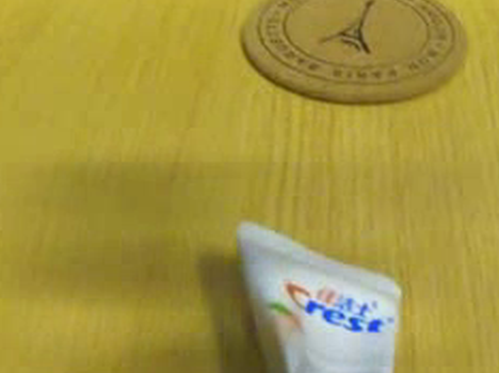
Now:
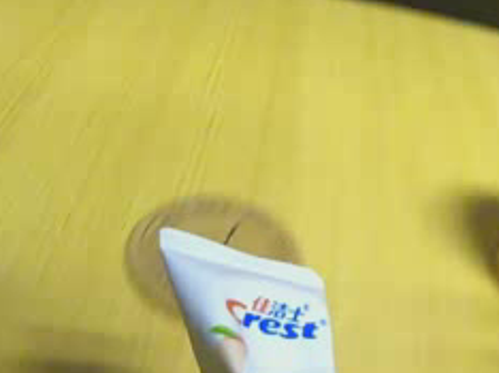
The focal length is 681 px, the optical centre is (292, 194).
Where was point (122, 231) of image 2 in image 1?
[245, 36]
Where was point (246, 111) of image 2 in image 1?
out of view
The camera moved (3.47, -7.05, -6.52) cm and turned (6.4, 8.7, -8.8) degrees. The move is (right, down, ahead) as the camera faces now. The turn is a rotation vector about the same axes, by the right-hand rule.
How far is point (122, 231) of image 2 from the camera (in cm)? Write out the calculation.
Match in image 1: (245, 36)
Lens distortion: too large to triangulate
Estimated depth ≈ 34.2 cm
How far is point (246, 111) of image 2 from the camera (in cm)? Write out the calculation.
Match in image 1: out of view, so can't triangulate
Estimated depth ≈ 44.6 cm
